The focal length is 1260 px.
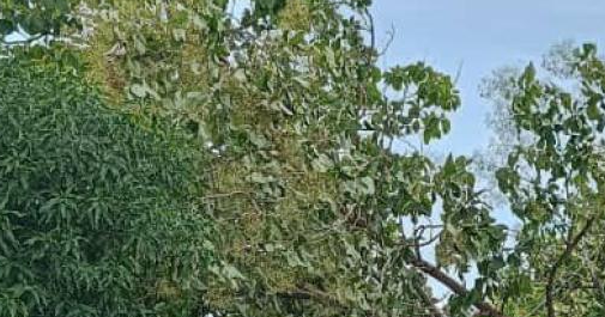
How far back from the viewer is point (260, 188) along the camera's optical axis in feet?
36.0

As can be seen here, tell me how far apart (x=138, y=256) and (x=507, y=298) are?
18.4 feet

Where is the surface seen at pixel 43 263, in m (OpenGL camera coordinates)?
(-1.72, -0.71, -8.49)

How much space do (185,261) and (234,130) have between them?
214cm

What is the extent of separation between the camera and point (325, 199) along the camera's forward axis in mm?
11073

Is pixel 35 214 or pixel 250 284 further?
pixel 250 284

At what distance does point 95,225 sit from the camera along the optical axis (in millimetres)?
8425

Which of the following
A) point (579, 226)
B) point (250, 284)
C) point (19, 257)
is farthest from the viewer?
point (579, 226)

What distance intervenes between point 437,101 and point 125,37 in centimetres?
466

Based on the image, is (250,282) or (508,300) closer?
(250,282)

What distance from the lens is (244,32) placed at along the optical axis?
42.1 ft

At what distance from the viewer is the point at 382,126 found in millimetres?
12595

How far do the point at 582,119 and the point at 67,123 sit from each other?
6.17 m

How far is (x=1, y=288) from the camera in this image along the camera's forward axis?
8.19 m

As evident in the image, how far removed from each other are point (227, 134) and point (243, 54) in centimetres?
118

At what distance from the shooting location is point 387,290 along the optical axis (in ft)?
38.8

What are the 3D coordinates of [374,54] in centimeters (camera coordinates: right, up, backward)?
(82, 118, -1427)

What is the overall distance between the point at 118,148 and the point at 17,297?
1.29 metres

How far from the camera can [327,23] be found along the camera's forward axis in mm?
14515

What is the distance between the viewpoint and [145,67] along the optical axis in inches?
448

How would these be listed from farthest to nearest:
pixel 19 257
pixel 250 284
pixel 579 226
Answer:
pixel 579 226 → pixel 250 284 → pixel 19 257

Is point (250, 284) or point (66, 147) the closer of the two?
point (66, 147)

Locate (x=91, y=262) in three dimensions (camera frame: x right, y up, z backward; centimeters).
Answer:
(-144, -72, -872)
